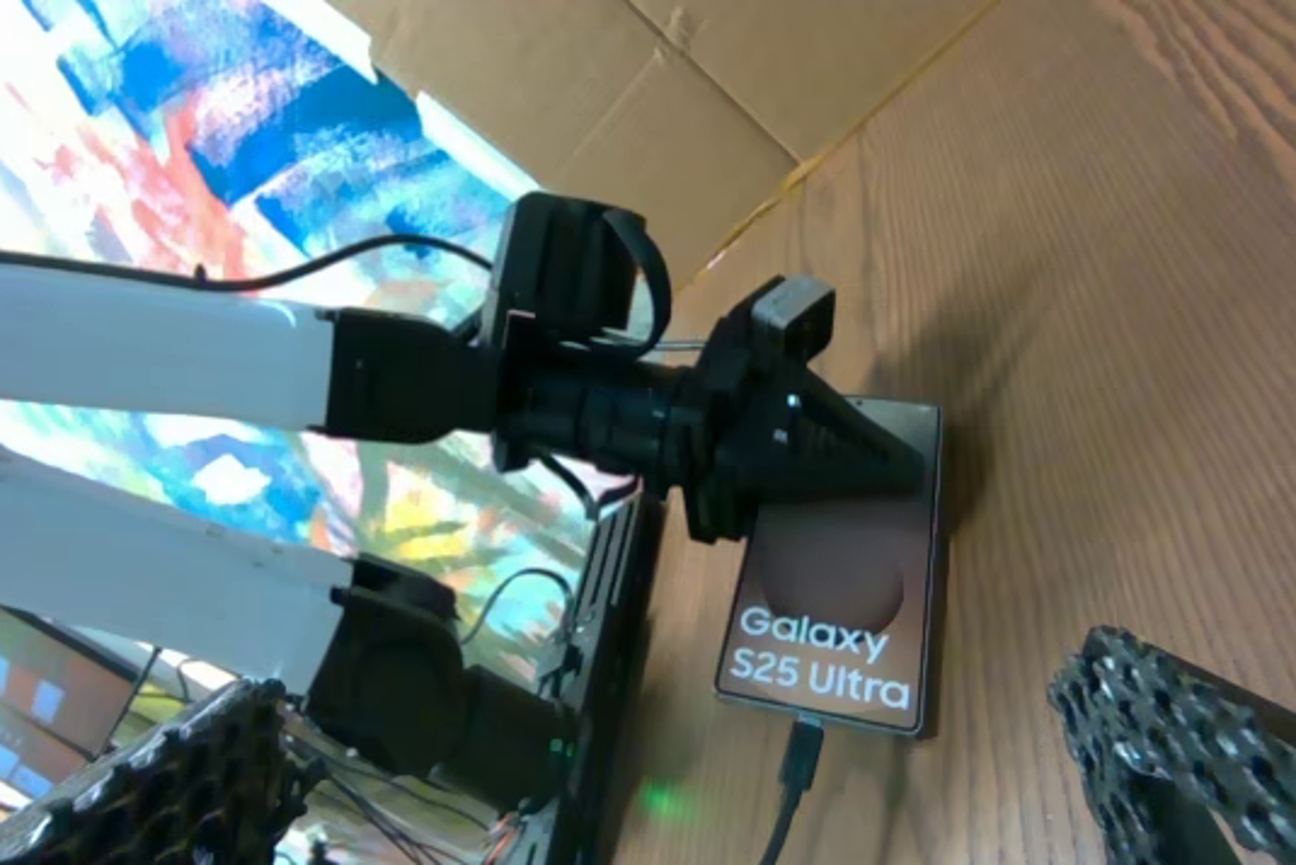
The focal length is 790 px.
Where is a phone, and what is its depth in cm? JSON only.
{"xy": [832, 626], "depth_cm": 31.4}
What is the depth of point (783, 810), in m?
0.312
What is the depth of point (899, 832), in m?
0.268
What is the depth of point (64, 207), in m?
0.977
